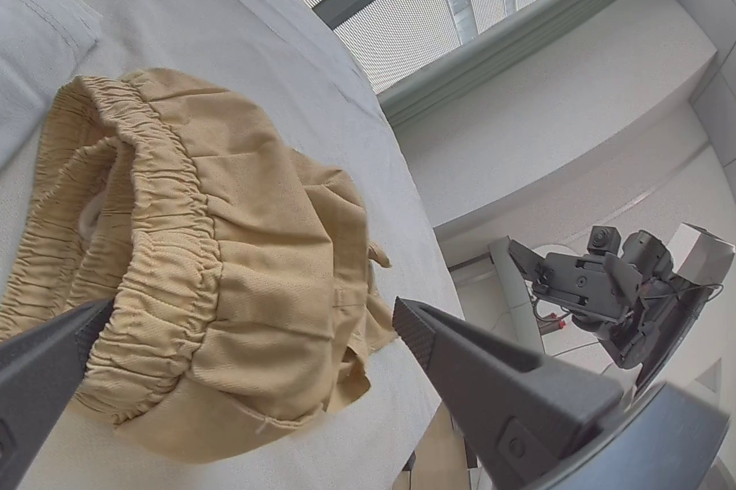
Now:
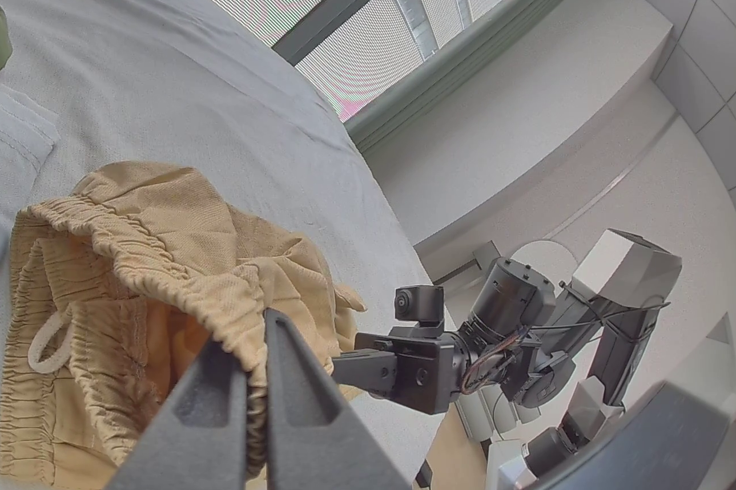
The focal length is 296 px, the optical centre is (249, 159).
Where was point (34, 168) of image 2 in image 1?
[74, 55]
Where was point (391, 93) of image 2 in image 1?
[428, 70]
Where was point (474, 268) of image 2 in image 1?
[485, 262]
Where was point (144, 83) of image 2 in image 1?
[188, 8]
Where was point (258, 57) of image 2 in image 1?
[298, 13]
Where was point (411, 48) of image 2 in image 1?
[450, 32]
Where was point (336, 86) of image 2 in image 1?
[367, 60]
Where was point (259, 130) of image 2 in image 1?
[297, 77]
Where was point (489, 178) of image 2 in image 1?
[516, 171]
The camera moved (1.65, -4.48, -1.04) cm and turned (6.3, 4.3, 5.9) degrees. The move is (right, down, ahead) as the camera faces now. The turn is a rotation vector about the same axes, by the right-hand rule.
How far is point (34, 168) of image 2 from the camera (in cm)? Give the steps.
In image 1: (74, 55)
Lens distortion: too large to triangulate
Estimated depth ≈ 18.5 cm
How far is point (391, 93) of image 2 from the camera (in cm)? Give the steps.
In image 1: (428, 70)
Lens distortion: too large to triangulate
Estimated depth ≈ 176.7 cm
